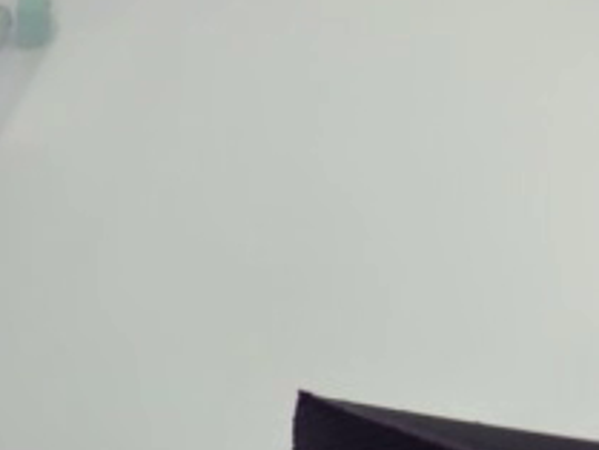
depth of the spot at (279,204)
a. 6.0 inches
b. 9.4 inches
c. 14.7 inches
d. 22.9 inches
c
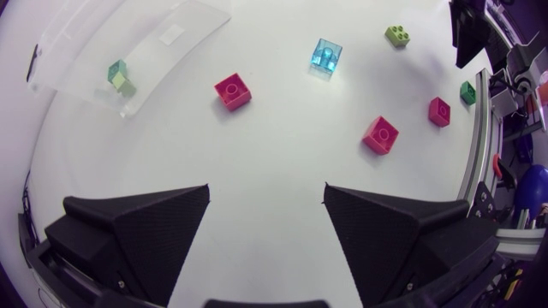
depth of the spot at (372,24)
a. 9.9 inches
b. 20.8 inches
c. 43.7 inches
a
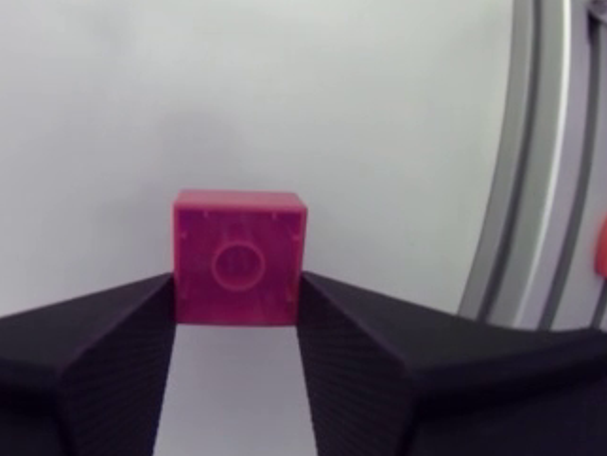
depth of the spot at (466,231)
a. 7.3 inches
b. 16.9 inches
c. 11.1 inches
a
